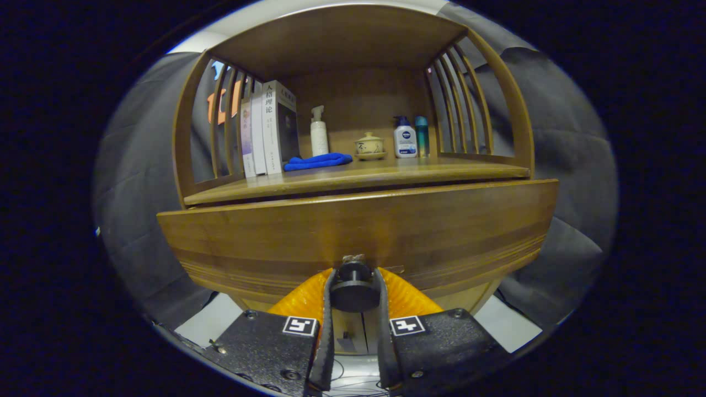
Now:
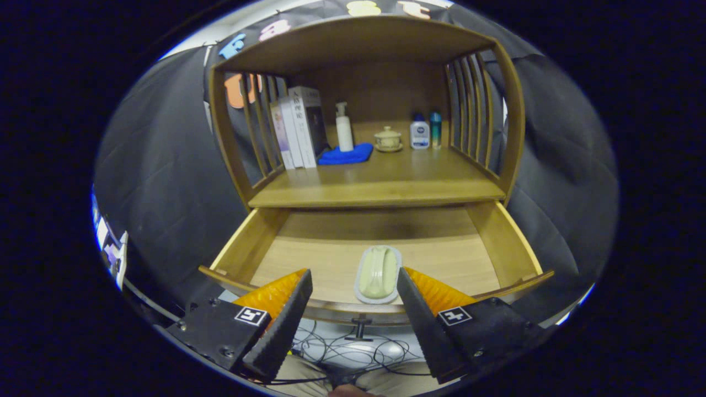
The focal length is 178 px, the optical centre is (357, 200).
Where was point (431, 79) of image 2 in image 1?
[412, 84]
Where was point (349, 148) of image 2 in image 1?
[324, 153]
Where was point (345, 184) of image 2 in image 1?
[314, 179]
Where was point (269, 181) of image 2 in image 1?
[220, 184]
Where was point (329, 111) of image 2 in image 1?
[304, 119]
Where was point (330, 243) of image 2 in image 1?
hidden
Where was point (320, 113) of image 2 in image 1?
[293, 119]
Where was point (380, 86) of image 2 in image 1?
[359, 92]
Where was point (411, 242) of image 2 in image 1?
hidden
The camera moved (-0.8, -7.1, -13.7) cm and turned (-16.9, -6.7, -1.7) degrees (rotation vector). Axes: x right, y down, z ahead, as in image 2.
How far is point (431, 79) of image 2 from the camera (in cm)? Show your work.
Match in image 1: (412, 84)
Lens distortion: too large to triangulate
Depth by eye ~ 39.6 cm
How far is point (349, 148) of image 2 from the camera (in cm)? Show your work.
Match in image 1: (324, 153)
Lens distortion: too large to triangulate
Depth by eye ~ 54.4 cm
